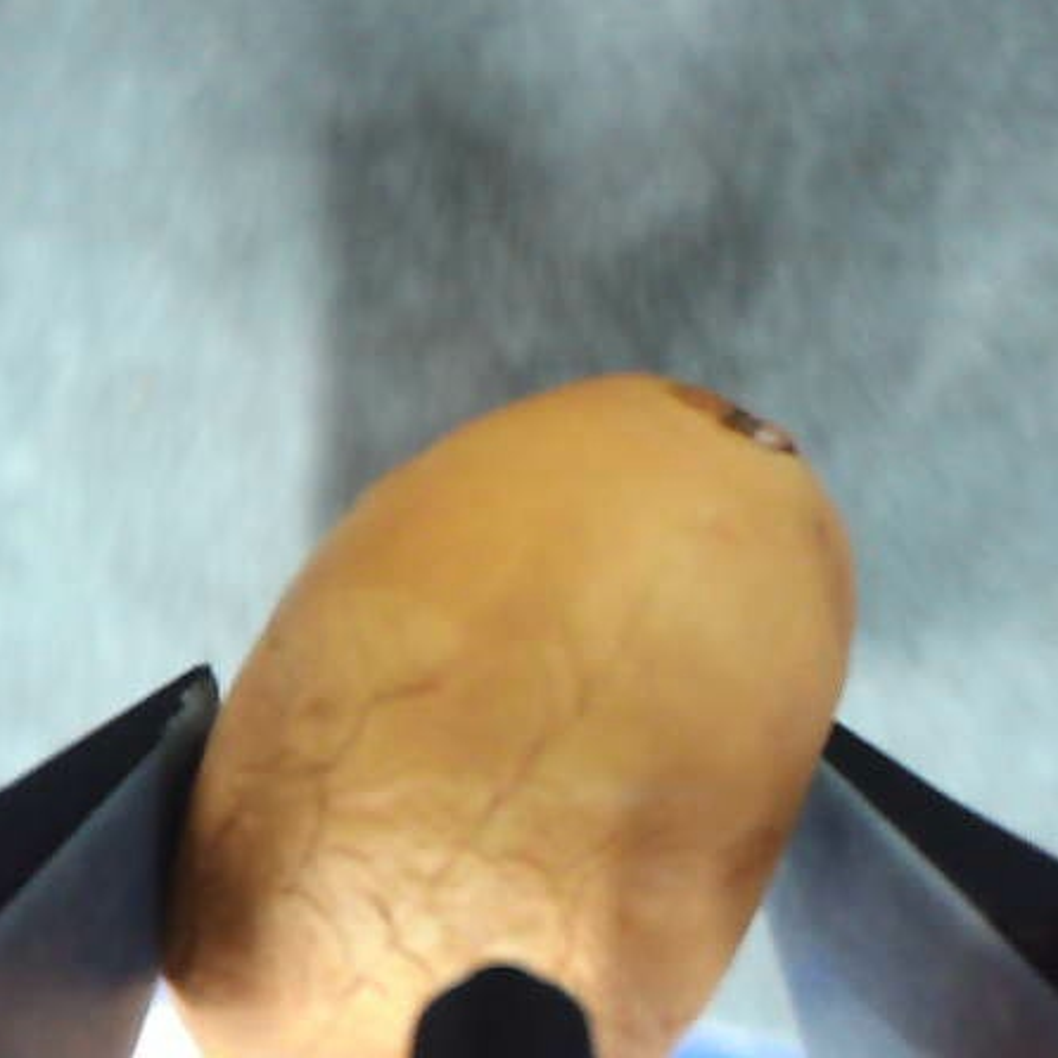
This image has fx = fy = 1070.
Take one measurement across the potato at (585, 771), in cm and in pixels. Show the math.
Actual size ~ 4.9 cm
Edges: (255, 645), (781, 846)
Size in pixels = sqrt((781 - 255)**2 + (846 - 645)**2) = 563 px
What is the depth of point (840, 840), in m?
0.101
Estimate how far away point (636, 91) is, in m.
0.116
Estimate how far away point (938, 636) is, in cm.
13.7
